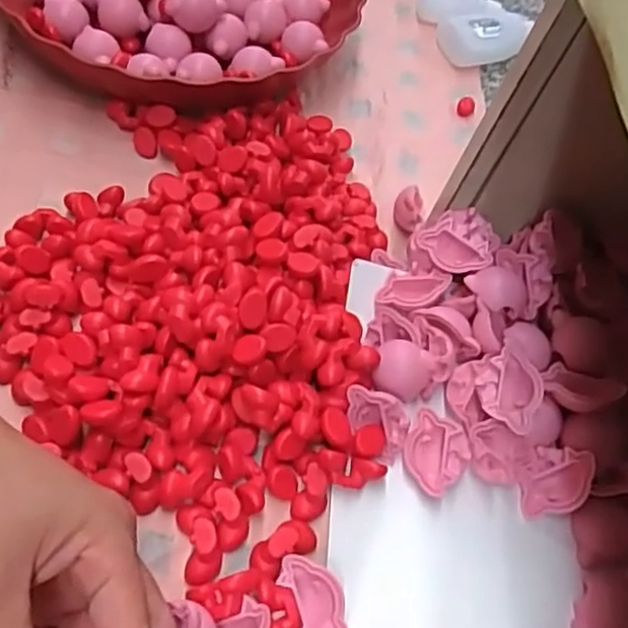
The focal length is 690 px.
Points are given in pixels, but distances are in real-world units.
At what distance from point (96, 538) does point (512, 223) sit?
265mm

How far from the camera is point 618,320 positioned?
0.353 m

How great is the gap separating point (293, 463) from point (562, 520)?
12.4cm

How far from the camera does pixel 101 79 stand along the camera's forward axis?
1.263 feet

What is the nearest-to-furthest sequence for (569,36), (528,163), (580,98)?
1. (569,36)
2. (580,98)
3. (528,163)

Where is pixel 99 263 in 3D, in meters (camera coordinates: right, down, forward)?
(-0.106, -0.025, 0.338)

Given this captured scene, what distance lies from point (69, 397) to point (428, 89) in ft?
1.092

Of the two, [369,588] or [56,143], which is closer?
[369,588]

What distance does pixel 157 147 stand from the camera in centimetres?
40.4

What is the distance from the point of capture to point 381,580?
325mm

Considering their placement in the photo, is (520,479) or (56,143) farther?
(56,143)

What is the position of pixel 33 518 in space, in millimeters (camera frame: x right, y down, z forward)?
(-94, 68, 233)

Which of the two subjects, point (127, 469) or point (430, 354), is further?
point (430, 354)

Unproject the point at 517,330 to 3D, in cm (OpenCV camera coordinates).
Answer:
(9.9, 0.7, 34.1)

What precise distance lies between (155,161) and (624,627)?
1.082 ft

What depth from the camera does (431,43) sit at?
52.0 cm

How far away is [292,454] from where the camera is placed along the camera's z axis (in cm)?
31.8

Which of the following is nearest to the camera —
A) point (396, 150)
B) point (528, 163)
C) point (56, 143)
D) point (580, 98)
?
point (580, 98)

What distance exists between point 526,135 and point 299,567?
0.730ft

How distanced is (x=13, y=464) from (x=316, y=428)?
13.1cm

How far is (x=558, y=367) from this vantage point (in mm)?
339

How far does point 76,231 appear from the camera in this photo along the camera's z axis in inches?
13.85

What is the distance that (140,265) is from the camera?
32.9cm
